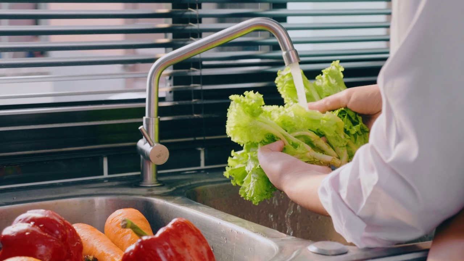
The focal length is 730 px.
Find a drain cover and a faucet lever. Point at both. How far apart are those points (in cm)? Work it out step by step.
Drain cover: at (328, 248), depth ≈ 87.2 cm
Faucet lever: at (152, 149), depth ≈ 118.6 cm
Gap across the image ≈ 26.7 cm
Depth gap = 118.6 - 87.2 = 31.4 cm
Distance = √(gap across the image² + depth gap²) = √(26.7² + 31.4²) = 41.2 cm
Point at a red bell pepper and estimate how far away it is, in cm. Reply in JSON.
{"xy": [169, 244], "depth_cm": 80.3}
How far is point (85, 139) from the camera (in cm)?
131.2
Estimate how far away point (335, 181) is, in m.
0.816
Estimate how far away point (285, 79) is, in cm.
122.1
